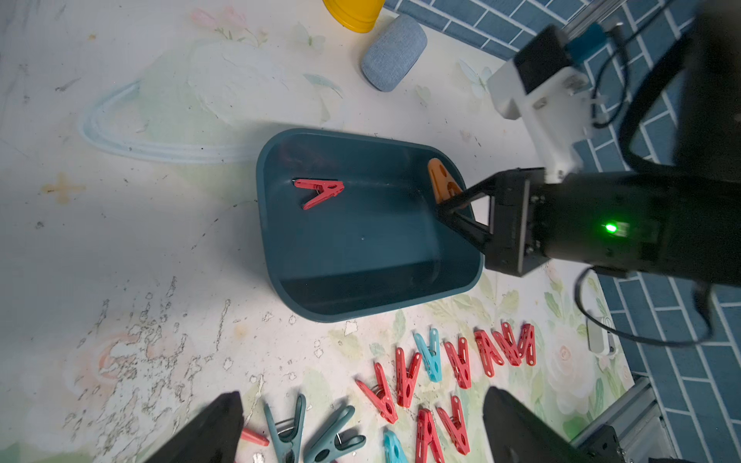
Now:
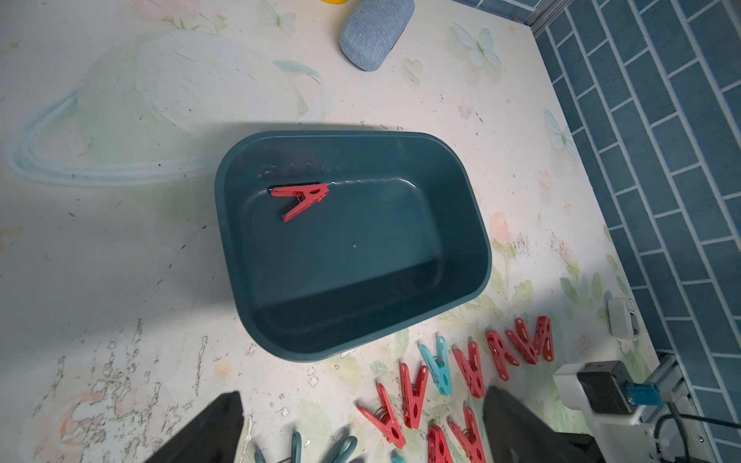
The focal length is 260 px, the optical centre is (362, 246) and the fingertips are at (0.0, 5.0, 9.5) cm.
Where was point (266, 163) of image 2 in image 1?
[293, 157]
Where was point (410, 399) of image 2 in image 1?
[403, 380]
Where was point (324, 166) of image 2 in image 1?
[342, 166]
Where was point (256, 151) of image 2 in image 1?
[288, 144]
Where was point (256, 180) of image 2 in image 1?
[284, 171]
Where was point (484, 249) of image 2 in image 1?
[476, 254]
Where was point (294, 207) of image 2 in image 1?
[313, 198]
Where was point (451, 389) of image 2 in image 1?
[441, 377]
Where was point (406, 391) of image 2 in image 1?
[400, 372]
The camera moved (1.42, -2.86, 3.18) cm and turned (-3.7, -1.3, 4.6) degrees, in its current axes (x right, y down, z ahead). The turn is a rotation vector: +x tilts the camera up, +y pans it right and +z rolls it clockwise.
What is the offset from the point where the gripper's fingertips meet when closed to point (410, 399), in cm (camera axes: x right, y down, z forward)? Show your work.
Match in image 1: (403, 380)
Lens distortion: small
Without the rotation = (403, 380) rotated by (3.7, 1.3, -4.6) degrees = (417, 356)
Parallax in y = 356 − 399 = -43 px
Pixels from centre = 356 − 246 = 110 px
Depth = (focal length × move down − pixels from centre × move ahead) ÷ parallax = (260 × (-2.86) − 110 × 3.18) ÷ (-43) = (-743.6 − 349.8) ÷ (-43) = -1093.4 ÷ (-43) = 25.4 cm
Right of the camera ≈ 4.6 cm
Down from the camera ≈ 14.0 cm
From the fingertips = (right, down, depth) − fingertips = (4.6, 14.0, 25.4) − (0.0, 5.0, 9.5) = (4.6, 9.0, 15.9) cm
Would the fingertips close on that exact spot? no
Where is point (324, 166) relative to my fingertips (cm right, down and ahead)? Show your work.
Match in image 1: (342, 166)
Lens distortion: small
Without the rotation = (342, 166) rotated by (3.7, 1.3, -4.6) degrees = (340, 149)
Parallax in y = 149 − 166 = -17 px
Pixels from centre = 149 − 246 = -97 px
Depth = (focal length × move down − pixels from centre × move ahead) ÷ parallax = (260 × (-2.86) − (-97) × 3.18) ÷ (-17) = (-743.6 − (-308.46)) ÷ (-17) = -435.14 ÷ (-17) = 25.6 cm
Right of the camera ≈ -3.8 cm
Down from the camera ≈ -7.4 cm
From the fingertips = (right, down, depth) − fingertips = (-3.8, -7.4, 25.6) − (0.0, 5.0, 9.5) = (-3.8, -12.4, 16.1) cm
Would the fingertips close on that exact spot? no
